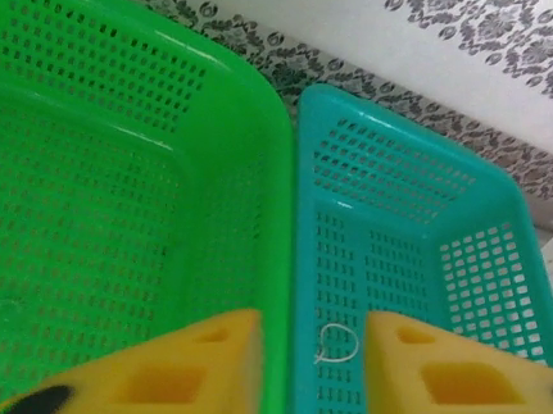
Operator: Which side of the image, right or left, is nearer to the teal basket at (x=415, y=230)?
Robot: right
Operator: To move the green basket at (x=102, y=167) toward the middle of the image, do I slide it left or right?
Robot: right
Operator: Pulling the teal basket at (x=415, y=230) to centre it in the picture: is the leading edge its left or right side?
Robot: left
